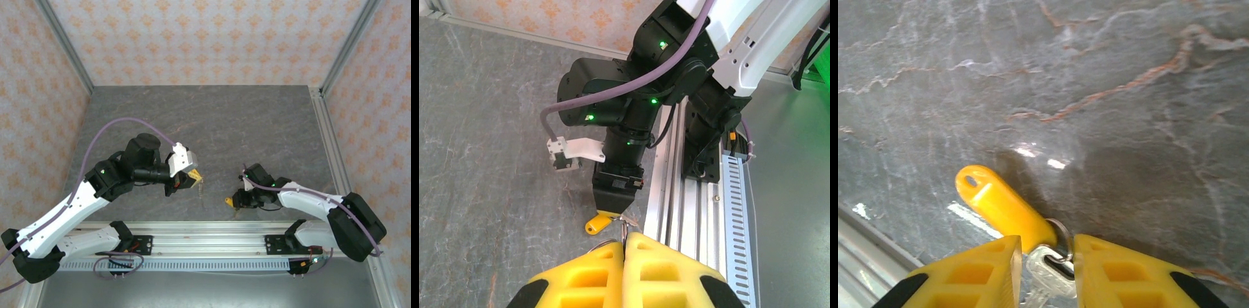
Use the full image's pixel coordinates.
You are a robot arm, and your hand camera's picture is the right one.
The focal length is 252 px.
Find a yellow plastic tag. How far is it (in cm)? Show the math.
Location: (1001, 205)
Opposite edges: (961, 170), (1040, 243)
Size in the image = √((1040 − 961)² + (243 − 170)²) = 108 px
Actual size ≈ 4.2 cm
Distance from the camera = focal length × actual size / size in the image = 252 × 4.2 / 108 = 9.8 cm
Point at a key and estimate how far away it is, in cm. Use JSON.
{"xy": [1053, 272], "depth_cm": 10.1}
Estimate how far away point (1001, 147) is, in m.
0.101
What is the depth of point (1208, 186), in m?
0.068
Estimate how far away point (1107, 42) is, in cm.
7.2
